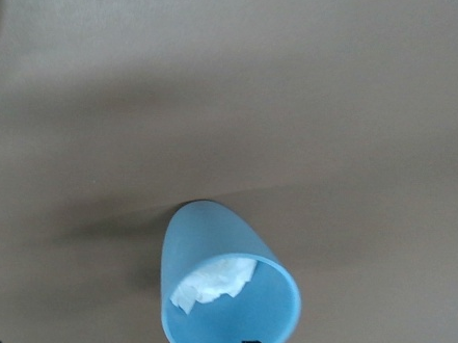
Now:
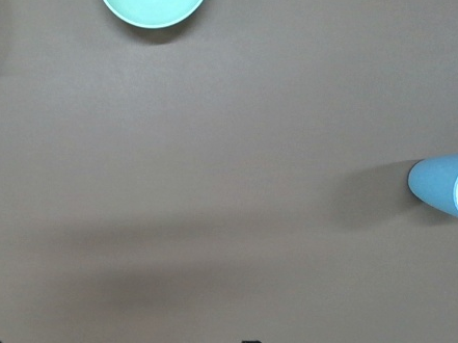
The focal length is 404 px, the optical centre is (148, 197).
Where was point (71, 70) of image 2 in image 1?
[167, 24]
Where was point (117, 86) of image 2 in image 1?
[256, 48]
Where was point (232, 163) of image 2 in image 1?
[444, 160]
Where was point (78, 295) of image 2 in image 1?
out of view
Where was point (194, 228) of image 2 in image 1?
[372, 262]
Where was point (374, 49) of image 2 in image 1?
out of view
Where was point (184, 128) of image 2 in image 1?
[371, 111]
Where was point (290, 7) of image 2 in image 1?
out of view
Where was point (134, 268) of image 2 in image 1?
hidden
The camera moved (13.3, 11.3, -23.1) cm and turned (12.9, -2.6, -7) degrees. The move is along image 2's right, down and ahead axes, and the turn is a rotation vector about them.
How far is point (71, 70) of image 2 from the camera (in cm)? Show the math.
Same point in image 1: (167, 24)
Lens distortion: small
With the camera's turn undone = (167, 24) rotated by (-12.9, 2.6, 7) degrees = (198, 127)
Disparity in x = 198 − 71 = 127 px
Pixels from centre = 198 − 148 = 50 px
Depth = (focal length × move right − pixels from centre × move ahead) / disparity = (404 × 13.3 − 50 × (-23.1)) / 127 = (5373.2 − (-1155)) / 127 = 6528.2 / 127 = 51.4 cm
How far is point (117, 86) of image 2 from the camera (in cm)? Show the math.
Same point in image 1: (256, 48)
Lens distortion: small
With the camera's turn undone = (256, 48) rotated by (-12.9, 2.6, 7) degrees = (281, 158)
Disparity in x = 281 − 117 = 164 px
Pixels from centre = 281 − 148 = 133 px
Depth = (focal length × move right − pixels from centre × move ahead) / disparity = (404 × 13.3 − 133 × (-23.1)) / 164 = (5373.2 − (-3072.3)) / 164 = 8445.5 / 164 = 51.5 cm
